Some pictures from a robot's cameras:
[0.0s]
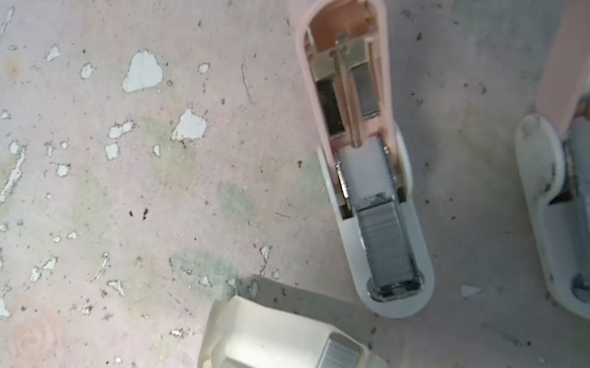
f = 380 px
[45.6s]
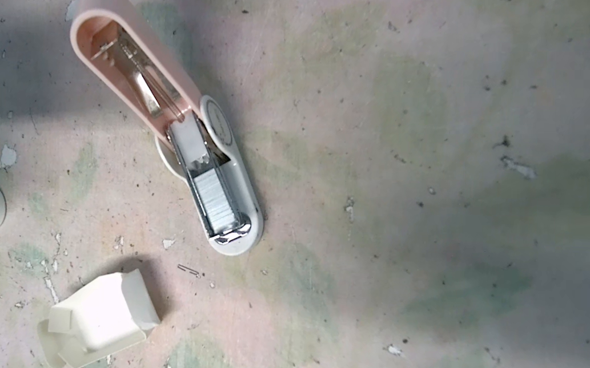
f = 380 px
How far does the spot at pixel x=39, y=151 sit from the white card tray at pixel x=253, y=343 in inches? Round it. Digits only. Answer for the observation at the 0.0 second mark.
6

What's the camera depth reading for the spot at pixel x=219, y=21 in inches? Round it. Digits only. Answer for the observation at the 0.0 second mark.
7

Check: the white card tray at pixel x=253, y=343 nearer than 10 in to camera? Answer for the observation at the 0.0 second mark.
Yep.

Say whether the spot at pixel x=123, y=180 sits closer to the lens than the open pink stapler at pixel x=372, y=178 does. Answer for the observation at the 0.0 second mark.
Nope.

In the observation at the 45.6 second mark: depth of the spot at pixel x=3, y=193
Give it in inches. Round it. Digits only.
9

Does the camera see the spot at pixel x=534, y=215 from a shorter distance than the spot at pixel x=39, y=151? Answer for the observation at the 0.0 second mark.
Yep.

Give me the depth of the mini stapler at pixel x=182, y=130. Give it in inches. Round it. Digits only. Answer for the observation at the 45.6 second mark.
7

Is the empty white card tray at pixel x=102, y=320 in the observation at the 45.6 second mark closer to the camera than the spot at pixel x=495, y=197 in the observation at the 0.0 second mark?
Nope.

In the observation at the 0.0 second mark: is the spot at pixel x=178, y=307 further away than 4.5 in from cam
Yep.

